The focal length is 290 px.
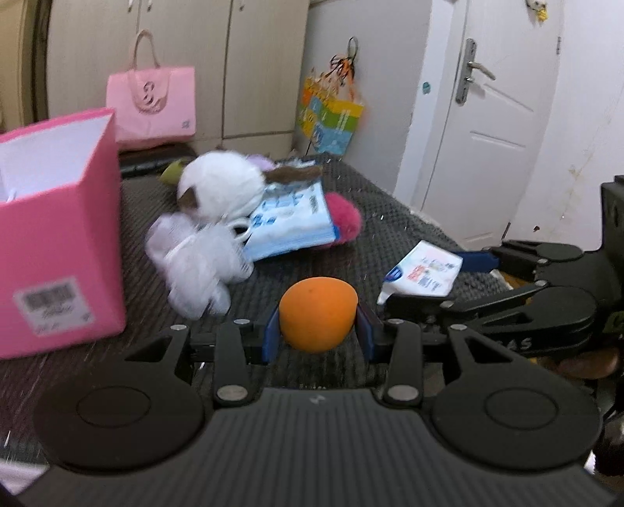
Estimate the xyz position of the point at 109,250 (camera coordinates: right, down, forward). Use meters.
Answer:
(-0.153, 0.007, 0.177)

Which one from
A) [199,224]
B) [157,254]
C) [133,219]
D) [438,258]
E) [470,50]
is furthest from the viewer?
[470,50]

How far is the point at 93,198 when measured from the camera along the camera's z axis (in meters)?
0.138

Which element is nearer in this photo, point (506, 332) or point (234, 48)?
point (506, 332)

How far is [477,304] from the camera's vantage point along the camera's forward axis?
13.6 centimetres

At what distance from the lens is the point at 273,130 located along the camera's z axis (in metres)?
1.223

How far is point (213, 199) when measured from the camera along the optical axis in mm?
239

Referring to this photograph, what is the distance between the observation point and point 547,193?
1146mm

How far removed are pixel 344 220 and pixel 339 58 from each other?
85.0 centimetres

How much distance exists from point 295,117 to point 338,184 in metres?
0.980

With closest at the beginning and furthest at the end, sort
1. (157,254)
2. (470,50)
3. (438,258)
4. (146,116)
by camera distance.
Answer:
1. (157,254)
2. (438,258)
3. (470,50)
4. (146,116)

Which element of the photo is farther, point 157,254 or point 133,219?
point 133,219

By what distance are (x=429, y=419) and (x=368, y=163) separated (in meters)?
0.929

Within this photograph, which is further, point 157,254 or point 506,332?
point 157,254

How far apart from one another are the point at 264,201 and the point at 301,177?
0.042 meters

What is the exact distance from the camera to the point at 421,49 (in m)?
0.628

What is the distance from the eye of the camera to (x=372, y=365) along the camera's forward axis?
0.578 feet

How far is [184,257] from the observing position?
0.185 meters

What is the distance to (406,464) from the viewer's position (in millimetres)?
38

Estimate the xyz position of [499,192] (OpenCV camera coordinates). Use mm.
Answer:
(846, -227, 1139)

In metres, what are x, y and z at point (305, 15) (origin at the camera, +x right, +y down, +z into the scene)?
(-0.040, -0.970, 0.972)

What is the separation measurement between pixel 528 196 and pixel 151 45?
185.2cm

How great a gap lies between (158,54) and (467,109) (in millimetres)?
1069
